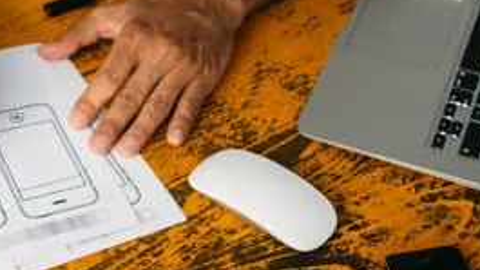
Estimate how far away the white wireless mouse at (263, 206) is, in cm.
101.1
